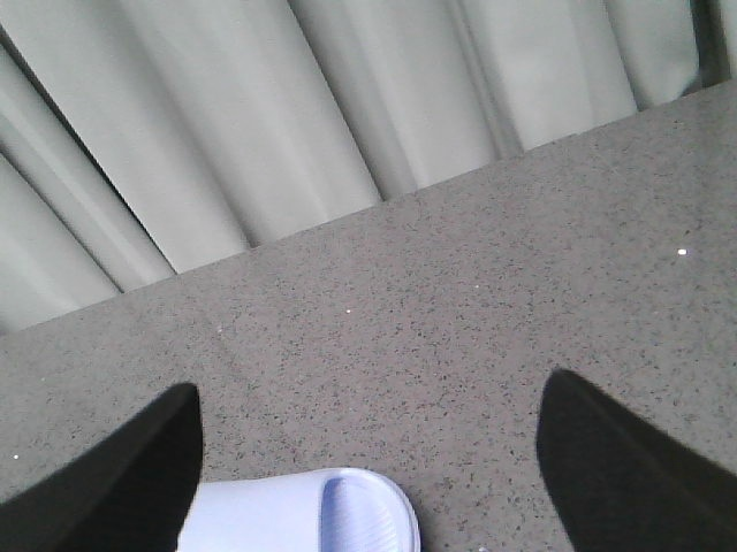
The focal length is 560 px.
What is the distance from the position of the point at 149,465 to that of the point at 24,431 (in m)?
0.55

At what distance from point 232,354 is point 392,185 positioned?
0.27 metres

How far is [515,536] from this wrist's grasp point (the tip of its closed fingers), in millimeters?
229

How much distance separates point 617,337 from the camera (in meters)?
0.38

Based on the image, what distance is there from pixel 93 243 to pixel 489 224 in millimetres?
455

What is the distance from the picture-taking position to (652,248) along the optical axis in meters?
0.44

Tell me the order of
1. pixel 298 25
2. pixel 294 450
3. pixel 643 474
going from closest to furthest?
1. pixel 643 474
2. pixel 294 450
3. pixel 298 25

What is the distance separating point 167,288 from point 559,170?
17.89 inches

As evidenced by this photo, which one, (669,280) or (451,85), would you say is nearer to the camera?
(669,280)

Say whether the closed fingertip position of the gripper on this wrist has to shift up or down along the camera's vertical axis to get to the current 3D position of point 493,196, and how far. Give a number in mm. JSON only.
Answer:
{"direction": "up", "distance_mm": 102}

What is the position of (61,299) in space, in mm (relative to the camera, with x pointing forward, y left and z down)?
(695, 380, 43)

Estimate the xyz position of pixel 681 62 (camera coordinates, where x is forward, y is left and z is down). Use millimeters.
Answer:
(608, -330, -216)

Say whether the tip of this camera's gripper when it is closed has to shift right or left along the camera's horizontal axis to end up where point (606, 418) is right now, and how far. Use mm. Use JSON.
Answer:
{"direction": "right", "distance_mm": 37}

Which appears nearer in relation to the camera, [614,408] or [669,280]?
[614,408]

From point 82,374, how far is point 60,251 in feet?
0.54

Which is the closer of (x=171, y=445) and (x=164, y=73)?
(x=171, y=445)

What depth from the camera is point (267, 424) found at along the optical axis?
430mm

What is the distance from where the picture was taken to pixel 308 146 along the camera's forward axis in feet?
1.98

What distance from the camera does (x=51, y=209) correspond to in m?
0.64

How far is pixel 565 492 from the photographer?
4.08 inches

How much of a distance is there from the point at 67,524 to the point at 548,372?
0.35m

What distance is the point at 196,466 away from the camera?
0.350 ft

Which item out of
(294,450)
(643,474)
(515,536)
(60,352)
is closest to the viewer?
(643,474)

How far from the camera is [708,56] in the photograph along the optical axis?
610 mm

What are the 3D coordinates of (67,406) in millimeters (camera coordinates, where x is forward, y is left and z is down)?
(541, 290, 135)

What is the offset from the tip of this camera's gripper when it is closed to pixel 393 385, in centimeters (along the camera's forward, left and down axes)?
(29.9, -1.4, 5.8)

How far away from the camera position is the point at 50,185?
0.62 meters
